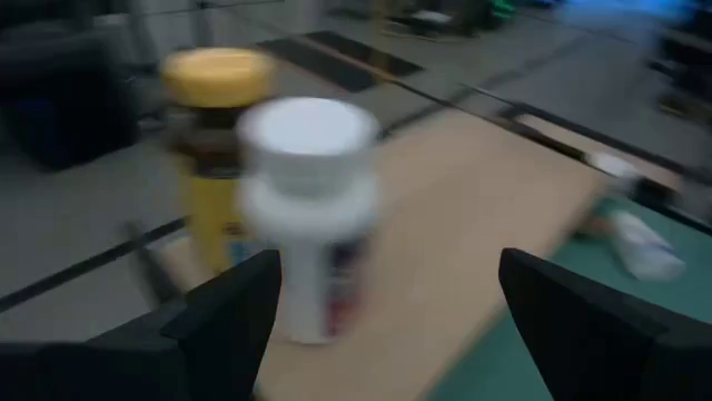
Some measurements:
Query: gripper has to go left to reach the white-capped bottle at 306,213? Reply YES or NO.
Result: YES
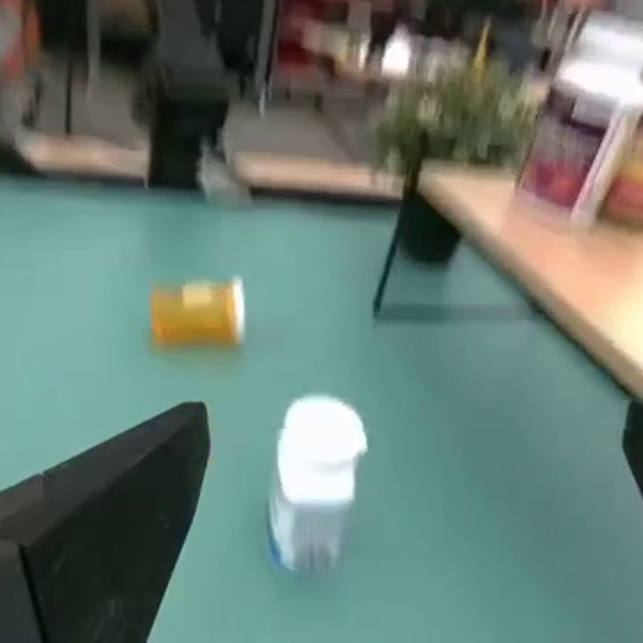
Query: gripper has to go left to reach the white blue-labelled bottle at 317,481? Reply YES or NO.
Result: YES
